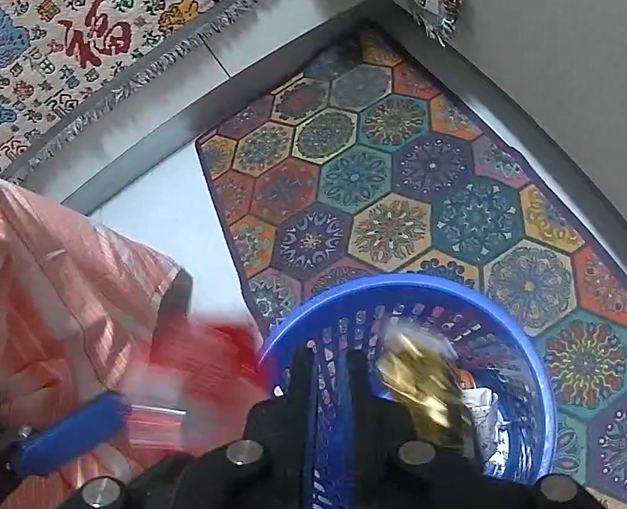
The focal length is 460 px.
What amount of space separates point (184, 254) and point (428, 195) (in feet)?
1.49

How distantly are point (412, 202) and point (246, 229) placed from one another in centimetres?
29.3

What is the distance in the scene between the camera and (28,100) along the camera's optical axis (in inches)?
27.70

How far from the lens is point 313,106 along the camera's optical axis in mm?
884

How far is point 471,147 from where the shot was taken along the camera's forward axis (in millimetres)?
694

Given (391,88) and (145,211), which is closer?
(391,88)

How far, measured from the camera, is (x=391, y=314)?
0.41m

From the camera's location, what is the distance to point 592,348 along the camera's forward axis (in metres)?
0.49

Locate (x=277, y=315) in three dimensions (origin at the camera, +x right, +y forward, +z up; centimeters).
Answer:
(-5.4, 69.8, -9.3)

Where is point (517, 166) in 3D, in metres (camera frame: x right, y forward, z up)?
(0.311, 0.645, 0.133)

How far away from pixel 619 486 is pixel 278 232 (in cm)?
63.7

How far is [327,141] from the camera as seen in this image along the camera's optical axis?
826 mm

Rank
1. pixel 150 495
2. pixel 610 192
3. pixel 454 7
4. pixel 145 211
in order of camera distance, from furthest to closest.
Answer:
1. pixel 145 211
2. pixel 454 7
3. pixel 610 192
4. pixel 150 495

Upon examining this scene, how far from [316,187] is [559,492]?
73.7 cm

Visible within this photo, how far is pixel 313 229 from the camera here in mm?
745

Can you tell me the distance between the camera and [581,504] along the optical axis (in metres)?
0.06

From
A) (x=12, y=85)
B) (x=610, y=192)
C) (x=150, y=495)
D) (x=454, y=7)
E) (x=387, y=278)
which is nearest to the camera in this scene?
(x=150, y=495)

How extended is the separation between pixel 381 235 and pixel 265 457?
622 millimetres

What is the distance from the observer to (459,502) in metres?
0.07

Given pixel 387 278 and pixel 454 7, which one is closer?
pixel 387 278

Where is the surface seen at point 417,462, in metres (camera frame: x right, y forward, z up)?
(0.019, 0.077, -0.038)

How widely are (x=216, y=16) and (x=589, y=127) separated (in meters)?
0.64

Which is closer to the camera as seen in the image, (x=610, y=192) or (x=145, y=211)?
(x=610, y=192)
